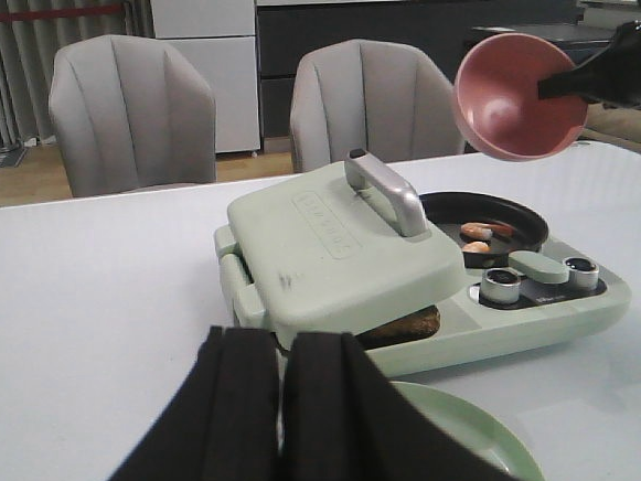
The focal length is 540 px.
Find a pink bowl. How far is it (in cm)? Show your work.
Pixel: (502, 118)
Edge pixels: (496, 35), (536, 158)
Span in the image = √((536 − 496)² + (158 − 35)²) = 129 px
Actual span ≈ 12.8 cm
Depth = focal length × actual span / span in the image = 540 × 12.8 / 129 = 53.6 cm
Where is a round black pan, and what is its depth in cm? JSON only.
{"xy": [453, 209], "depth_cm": 67.4}
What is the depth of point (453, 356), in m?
0.46
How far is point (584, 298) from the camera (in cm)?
49.5
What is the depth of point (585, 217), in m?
0.79
